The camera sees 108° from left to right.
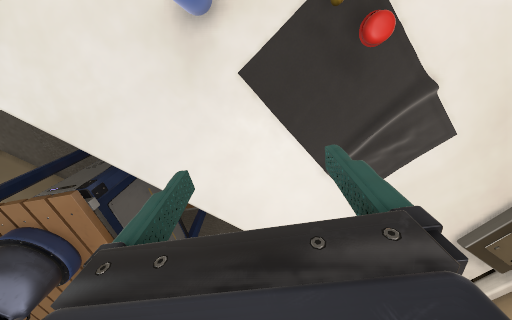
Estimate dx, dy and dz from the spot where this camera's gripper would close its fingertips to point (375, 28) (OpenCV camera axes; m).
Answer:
(0.188, -0.214, 0.140)

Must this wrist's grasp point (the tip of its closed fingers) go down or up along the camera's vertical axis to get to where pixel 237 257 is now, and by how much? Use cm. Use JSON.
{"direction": "down", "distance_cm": 2.2}

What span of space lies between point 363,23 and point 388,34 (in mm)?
43

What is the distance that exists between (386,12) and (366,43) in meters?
0.04

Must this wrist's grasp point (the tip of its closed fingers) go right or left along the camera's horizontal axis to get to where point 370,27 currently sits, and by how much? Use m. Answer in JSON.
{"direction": "right", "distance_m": 0.181}

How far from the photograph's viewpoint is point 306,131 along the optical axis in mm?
465

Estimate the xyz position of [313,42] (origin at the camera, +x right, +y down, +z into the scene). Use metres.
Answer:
(0.118, -0.242, 0.383)

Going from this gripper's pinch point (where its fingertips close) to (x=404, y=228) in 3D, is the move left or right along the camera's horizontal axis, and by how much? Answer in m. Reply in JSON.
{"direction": "right", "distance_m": 0.043}

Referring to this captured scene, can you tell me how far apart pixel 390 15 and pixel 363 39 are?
42mm

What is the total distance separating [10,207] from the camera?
0.47 m

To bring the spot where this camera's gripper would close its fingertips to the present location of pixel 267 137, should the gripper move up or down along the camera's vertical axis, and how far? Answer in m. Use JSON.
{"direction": "up", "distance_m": 0.065}

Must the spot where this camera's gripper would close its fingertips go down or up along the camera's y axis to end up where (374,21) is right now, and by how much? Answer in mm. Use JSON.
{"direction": "up", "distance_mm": 223}

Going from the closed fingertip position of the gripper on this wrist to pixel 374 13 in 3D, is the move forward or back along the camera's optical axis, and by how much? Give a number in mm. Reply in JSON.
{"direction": "forward", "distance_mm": 140}

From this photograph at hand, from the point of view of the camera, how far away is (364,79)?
411mm

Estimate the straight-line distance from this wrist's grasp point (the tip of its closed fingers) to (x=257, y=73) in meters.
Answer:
0.33

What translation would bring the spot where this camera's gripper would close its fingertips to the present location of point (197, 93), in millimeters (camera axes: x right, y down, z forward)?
(-137, -163, 282)

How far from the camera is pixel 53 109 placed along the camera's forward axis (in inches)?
17.99

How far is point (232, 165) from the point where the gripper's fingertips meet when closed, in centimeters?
36.9

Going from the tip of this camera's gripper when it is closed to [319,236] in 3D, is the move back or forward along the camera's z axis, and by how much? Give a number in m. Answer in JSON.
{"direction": "back", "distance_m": 0.095}

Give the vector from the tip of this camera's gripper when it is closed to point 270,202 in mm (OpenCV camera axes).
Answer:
(44, 123, 416)
